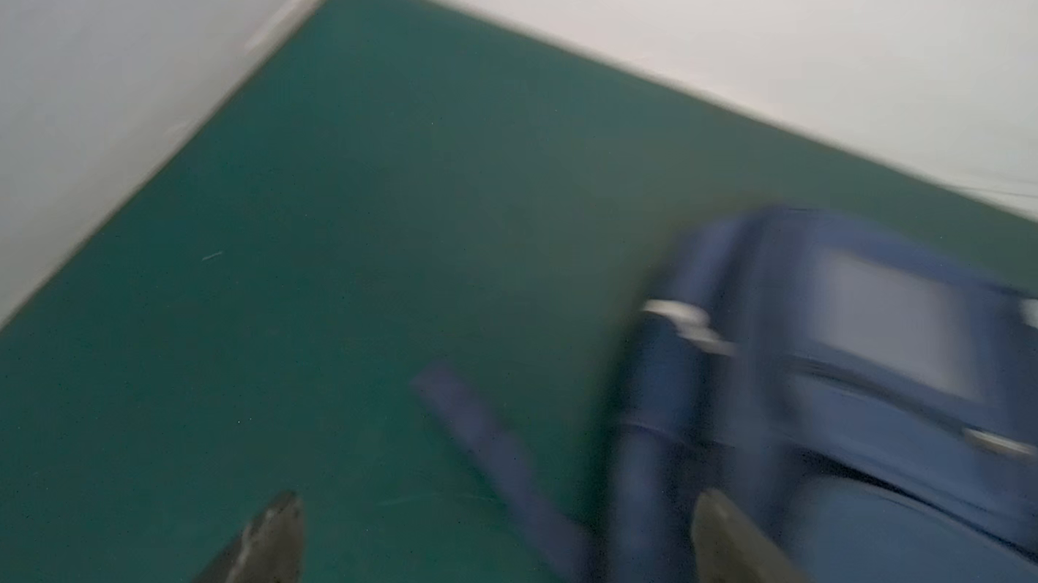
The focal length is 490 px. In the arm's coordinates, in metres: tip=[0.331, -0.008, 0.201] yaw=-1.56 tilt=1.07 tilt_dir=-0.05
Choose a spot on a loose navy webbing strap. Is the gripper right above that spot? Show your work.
Loose navy webbing strap: pixel (475, 430)
Going straight down, the gripper lands at: (457, 579)
Offset right in the image ≈ 0.008 m
Offset up in the image ≈ 0.069 m
Image right, in the arm's axes = (cos(yaw), sin(yaw)) = (cos(-1.56), sin(-1.56)) = (0.011, -1.000)
Image up, in the arm's axes = (-sin(yaw), cos(yaw)) = (1.000, 0.011)
Move = offset right × image right + offset up × image up = 0.008 × (0.011, -1.000) + 0.069 × (1.000, 0.011) = (0.069, -0.007) m
Target = tip + move = (0.331, -0.008) + (0.069, -0.007) = (0.400, -0.015) m
Length of the move = √(0.069² + (-0.007)²) = 0.069 m
Lined up (within 0.02 m)? 0.069 ≥ 0.02, so no
